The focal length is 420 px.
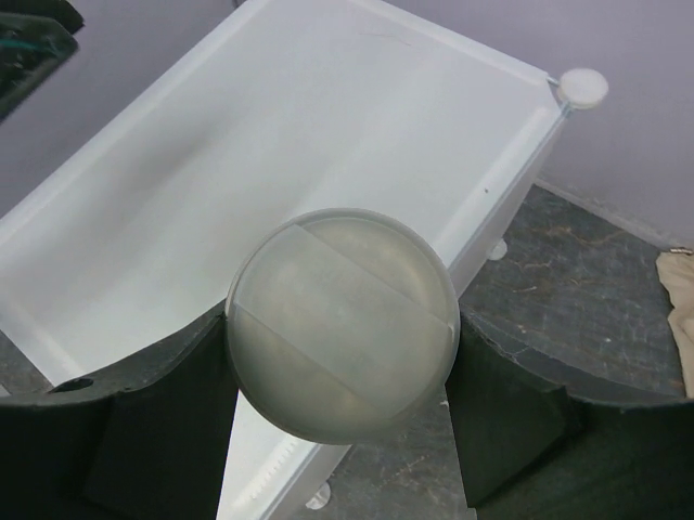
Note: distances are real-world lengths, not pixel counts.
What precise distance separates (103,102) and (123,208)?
45.9 cm

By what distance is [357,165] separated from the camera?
32.3 centimetres

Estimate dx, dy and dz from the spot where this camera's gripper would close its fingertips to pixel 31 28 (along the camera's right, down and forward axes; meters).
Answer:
(-0.118, -0.105, 0.010)

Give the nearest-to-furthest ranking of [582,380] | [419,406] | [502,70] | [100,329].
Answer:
[582,380]
[419,406]
[100,329]
[502,70]

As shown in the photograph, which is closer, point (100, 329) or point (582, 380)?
point (582, 380)

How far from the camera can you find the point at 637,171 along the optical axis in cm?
52.1

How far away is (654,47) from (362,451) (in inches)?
21.10

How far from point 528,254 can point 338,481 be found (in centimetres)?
39.8

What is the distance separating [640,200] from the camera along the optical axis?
55.3cm

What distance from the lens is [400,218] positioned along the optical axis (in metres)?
0.301

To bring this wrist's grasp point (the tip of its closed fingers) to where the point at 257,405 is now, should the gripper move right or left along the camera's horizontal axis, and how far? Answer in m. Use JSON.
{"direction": "left", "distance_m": 0.022}

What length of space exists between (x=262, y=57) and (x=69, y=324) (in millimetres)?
267

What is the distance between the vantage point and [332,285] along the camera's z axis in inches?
4.60

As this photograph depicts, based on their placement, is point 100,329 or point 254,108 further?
point 254,108

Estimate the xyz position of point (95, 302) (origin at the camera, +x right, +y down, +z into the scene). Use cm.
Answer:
(-17.7, 2.9, 29.6)

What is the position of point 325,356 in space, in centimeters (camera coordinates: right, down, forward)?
(-0.6, 2.5, 11.2)

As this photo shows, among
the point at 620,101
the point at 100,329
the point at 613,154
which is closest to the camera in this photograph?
the point at 100,329

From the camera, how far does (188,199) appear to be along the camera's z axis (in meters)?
0.325

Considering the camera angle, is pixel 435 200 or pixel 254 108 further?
pixel 254 108

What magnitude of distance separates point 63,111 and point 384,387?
724mm

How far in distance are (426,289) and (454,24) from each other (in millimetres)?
514

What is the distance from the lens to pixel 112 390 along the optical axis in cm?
7.0

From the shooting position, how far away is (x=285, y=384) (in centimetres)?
11.1

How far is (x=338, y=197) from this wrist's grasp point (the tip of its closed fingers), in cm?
17.6

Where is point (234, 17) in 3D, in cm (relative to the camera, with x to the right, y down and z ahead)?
(-10.4, -22.7, 39.1)

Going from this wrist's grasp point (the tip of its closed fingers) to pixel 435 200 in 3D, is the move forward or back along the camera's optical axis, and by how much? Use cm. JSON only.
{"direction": "forward", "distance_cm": 15.4}

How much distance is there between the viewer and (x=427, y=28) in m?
0.364
